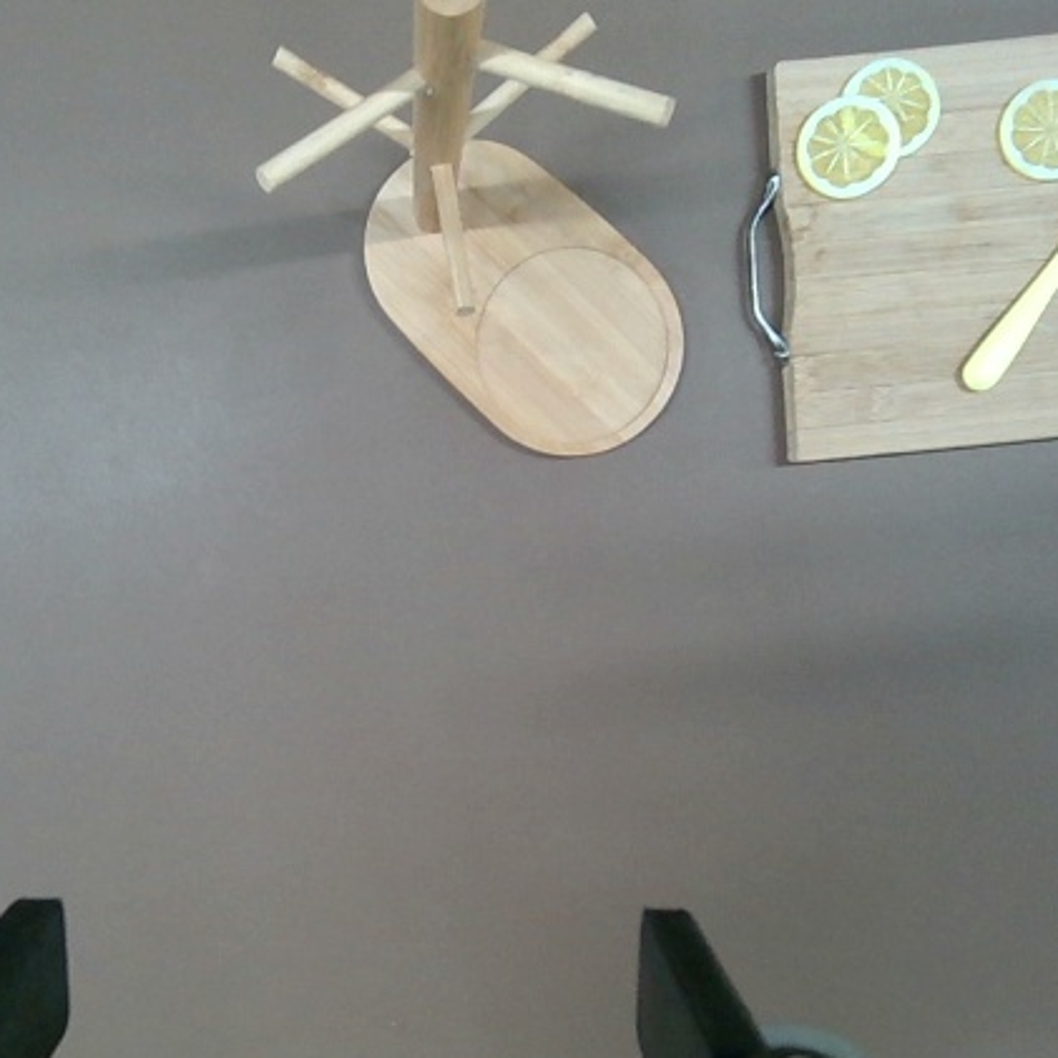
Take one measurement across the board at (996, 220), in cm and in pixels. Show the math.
True size ≈ 23.8 cm
Edges: (981, 44), (1017, 442)
Size in pixels = √((1017 - 981)² + (442 - 44)²) = 400 px
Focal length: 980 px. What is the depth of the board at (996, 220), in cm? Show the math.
Depth = focal length · true size / size in pixels = 980 · 23.8 / 400 = 58.3 cm
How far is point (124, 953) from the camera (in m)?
0.654
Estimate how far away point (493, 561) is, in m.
0.626
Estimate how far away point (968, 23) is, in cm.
58.3
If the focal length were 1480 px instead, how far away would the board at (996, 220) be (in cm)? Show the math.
Depth = focal length · true size / size in pixels = 1480 · 23.8 / 400 = 88.1 cm
